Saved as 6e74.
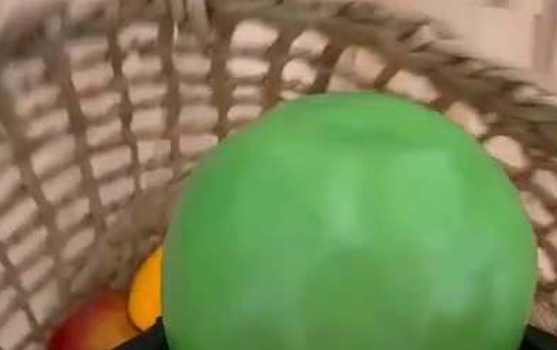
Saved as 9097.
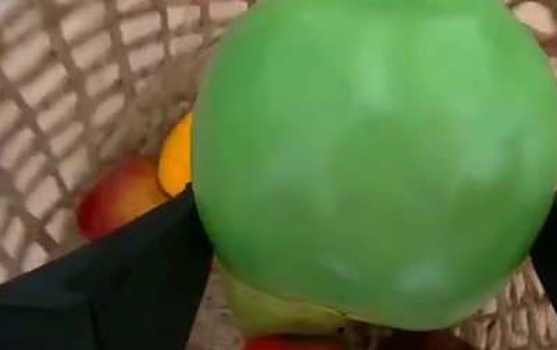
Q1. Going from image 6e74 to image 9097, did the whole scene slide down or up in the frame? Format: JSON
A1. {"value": "up"}

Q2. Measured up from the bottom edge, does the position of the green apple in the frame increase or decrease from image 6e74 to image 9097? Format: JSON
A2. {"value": "increase"}

